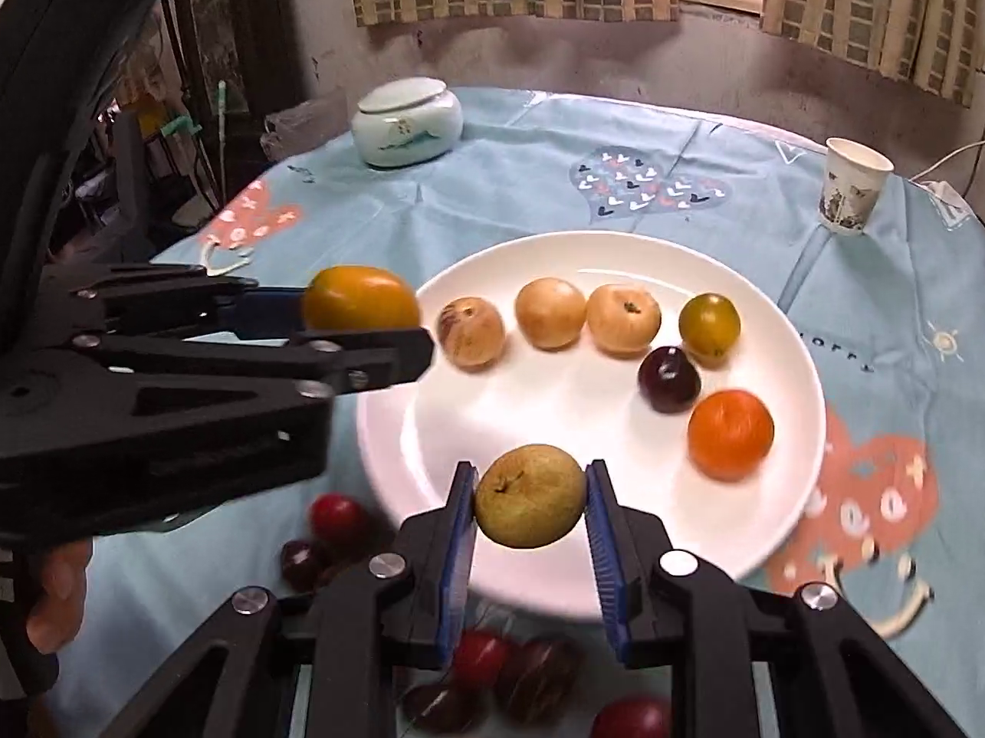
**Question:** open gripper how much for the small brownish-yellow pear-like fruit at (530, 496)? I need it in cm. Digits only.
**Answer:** 2.5

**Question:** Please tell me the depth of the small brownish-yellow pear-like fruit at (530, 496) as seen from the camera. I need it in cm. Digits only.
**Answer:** 10.2

